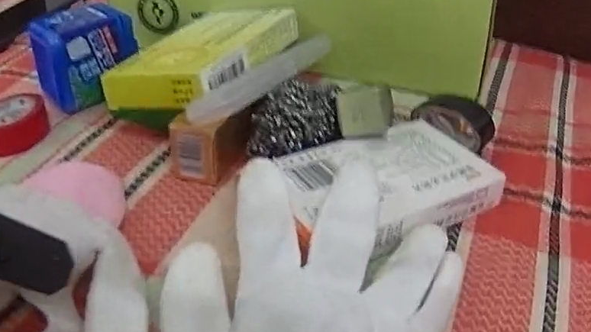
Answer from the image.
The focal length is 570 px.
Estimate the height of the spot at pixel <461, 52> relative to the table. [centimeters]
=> 3.4 centimetres.
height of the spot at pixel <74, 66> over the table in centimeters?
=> 3.1 centimetres.
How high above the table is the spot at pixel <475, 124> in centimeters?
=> 1.6 centimetres.
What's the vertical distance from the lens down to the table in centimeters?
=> 17.1 centimetres.
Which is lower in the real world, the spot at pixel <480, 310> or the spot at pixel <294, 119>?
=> The spot at pixel <480, 310>.
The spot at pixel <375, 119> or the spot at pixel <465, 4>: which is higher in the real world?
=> The spot at pixel <465, 4>.
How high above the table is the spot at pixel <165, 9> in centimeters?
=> 3.4 centimetres.
